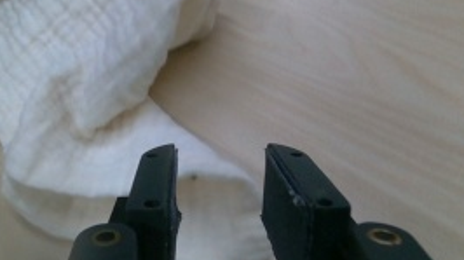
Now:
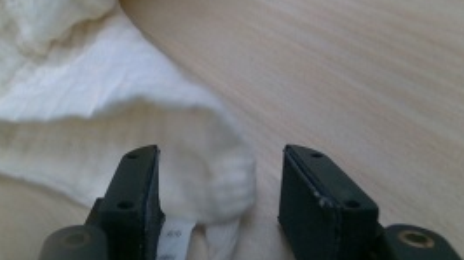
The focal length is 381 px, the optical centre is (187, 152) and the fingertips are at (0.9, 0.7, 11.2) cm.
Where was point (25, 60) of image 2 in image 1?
[77, 143]
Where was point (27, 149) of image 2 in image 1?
[82, 216]
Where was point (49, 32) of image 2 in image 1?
[97, 122]
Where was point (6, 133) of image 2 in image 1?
[65, 204]
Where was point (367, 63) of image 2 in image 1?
[350, 145]
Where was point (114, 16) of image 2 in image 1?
[145, 104]
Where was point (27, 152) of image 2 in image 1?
[82, 219]
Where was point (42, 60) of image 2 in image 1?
[90, 142]
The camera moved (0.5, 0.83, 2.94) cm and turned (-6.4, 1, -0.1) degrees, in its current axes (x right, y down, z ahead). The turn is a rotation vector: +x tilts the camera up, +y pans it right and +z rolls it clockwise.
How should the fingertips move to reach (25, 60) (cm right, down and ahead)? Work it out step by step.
Same point in image 1: (77, 143)
Lens distortion: small
With the camera's turn undone = (77, 143) rotated by (6.4, -1, 0.1) degrees = (69, 100)
Disparity in x = 69 - 25 = 44 px
Pixels from centre = 69 - 187 = -118 px
Depth = (focal length * move right - pixels from centre * move ahead) / disparity = (381 * 0.5 - (-118) * 2.94) / 44 = (190.5 - (-346.92)) / 44 = 537.42 / 44 = 12.2 cm
Right of the camera = (x - centre x) * depth / focal length = (25 - 187) * 12.2 / 381 = -5.2 cm
Down from the camera = (y - centre y) * depth / focal length = (60 - 152) * 12.2 / 381 = -2.9 cm
Offset = (right, down, depth) - fingertips = (-5.2, -2.9, 12.2) - (0.9, 0.7, 11.2) = (-6.1, -3.6, 1.0) cm
Between the fingers? no
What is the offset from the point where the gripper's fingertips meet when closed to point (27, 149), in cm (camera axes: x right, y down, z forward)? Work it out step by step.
Same point in image 1: (82, 216)
Lens distortion: small
With the camera's turn undone = (82, 216) rotated by (6.4, -1, 0.1) degrees = (76, 173)
Disparity in x = 76 - 27 = 49 px
Pixels from centre = 76 - 187 = -111 px
Depth = (focal length * move right - pixels from centre * move ahead) / disparity = (381 * 0.5 - (-111) * 2.94) / 49 = (190.5 - (-326.34)) / 49 = 516.84 / 49 = 10.5 cm
Right of the camera = (x - centre x) * depth / focal length = (27 - 187) * 10.5 / 381 = -4.4 cm
Down from the camera = (y - centre y) * depth / focal length = (149 - 152) * 10.5 / 381 = -0.1 cm
Offset = (right, down, depth) - fingertips = (-4.4, -0.1, 10.5) - (0.9, 0.7, 11.2) = (-5.3, -0.8, -0.7) cm
Between the fingers? no
